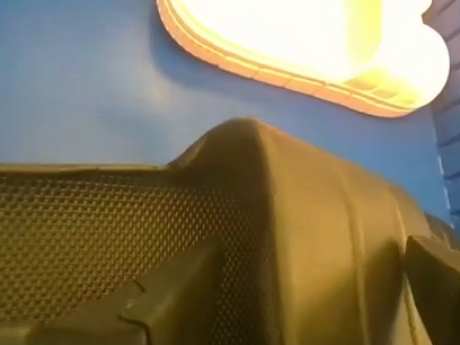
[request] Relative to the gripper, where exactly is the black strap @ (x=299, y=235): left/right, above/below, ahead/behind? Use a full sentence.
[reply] To bring the fingertips to the black strap @ (x=299, y=235), the gripper must move 5 millimetres left, 17 millimetres up and 16 millimetres back.
